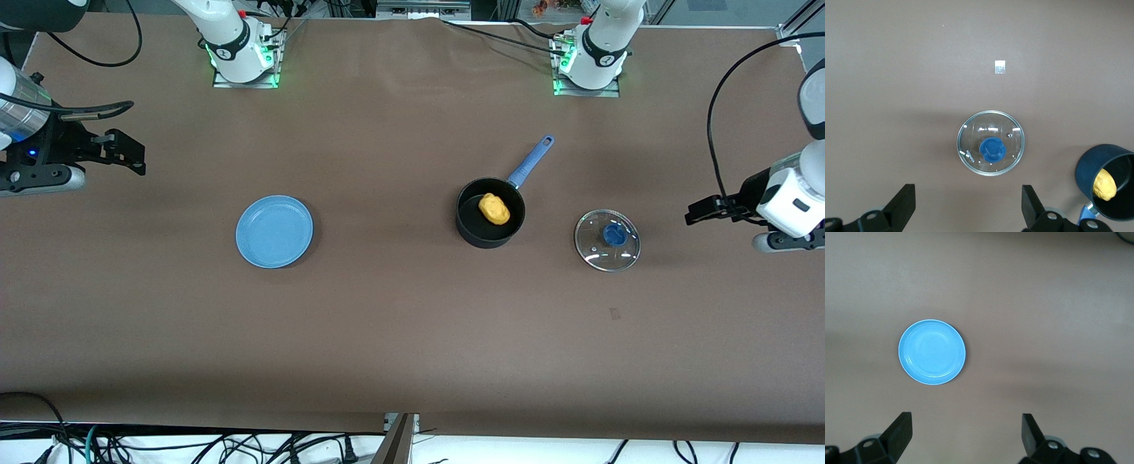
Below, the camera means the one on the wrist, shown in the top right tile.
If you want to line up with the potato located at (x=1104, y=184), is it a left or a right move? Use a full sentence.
The potato located at (x=1104, y=184) lies to the gripper's right.
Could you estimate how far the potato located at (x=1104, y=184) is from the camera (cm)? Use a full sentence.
The estimated depth of the potato located at (x=1104, y=184) from the camera is 45.5 cm.
